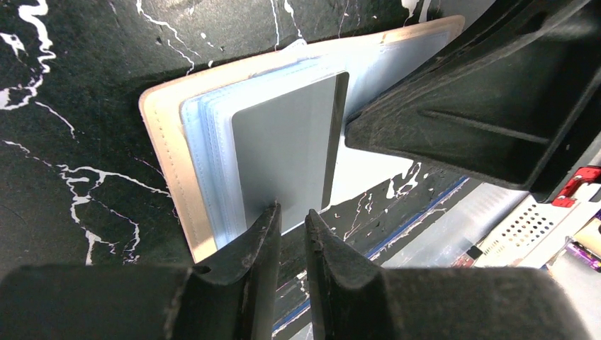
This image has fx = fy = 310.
What distance is the point at (231, 82) from the camera at (cm)? Just the number.
10.8

Distance of the point at (35, 229) from the lens (cm)? Just the number.
10.0

Can you estimate how far the point at (171, 195) is from the silvery-grey credit card at (283, 149) (cm)? Just the number.
5.1

From where the camera sits, does the point at (350, 51) lie nearer than the point at (403, 59)? Write 1 for yes and 0 for no.
1

If you measured straight from the point at (350, 51) to the point at (463, 171) with a ruler, what would you get (cm)? Just the number.
7.3

Estimate how far from the lens the silvery-grey credit card at (283, 149) is. Answer in cm. Just the number.
13.8

Can you measure the point at (403, 59) to the point at (377, 149) (cm)? Just the number.
5.1

